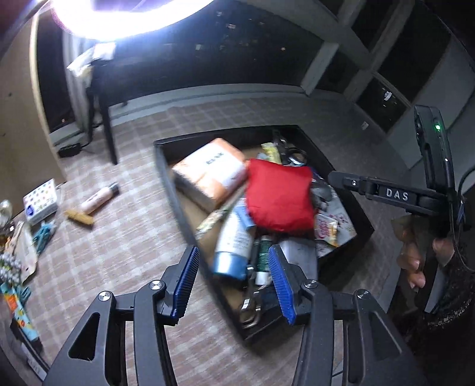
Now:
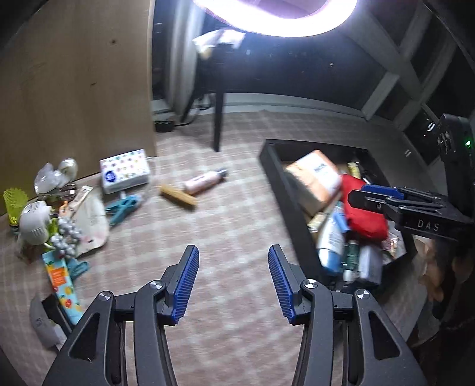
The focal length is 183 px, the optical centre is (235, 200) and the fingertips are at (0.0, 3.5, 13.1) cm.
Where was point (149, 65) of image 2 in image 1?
[38, 105]
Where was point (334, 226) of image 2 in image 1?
[236, 223]
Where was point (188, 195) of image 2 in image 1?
[85, 215]
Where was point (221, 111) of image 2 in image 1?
[110, 126]
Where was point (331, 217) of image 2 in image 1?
[233, 213]
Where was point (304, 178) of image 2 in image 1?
[191, 175]
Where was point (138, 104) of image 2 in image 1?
[38, 140]
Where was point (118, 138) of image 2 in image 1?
[32, 174]
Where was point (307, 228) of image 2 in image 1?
[196, 231]
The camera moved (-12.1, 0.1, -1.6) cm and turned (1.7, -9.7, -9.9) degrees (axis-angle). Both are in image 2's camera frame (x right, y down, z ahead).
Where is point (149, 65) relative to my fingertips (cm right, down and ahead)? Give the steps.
In image 1: (38, 105)
Lens distortion: too large to triangulate
Estimated depth ≈ 17.2 cm
Right of the camera ≈ -11.4 cm
Down from the camera ≈ -17.9 cm
Offset = (right, down, depth) - fingertips = (-11.4, -17.9, 17.2) - (0.0, 3.5, 13.1) = (-11.4, -21.4, 4.1) cm
Between the fingers? no
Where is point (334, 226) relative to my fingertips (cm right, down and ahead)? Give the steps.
In image 1: (236, 223)
Lens distortion: too large to triangulate
Estimated depth ≈ 25.5 cm
Right of the camera ≈ 15.5 cm
Down from the camera ≈ 4.1 cm
Offset = (right, down, depth) - fingertips = (15.5, 4.1, 25.5) - (0.0, 3.5, 13.1) = (15.5, 0.6, 12.4) cm
Between the fingers? no
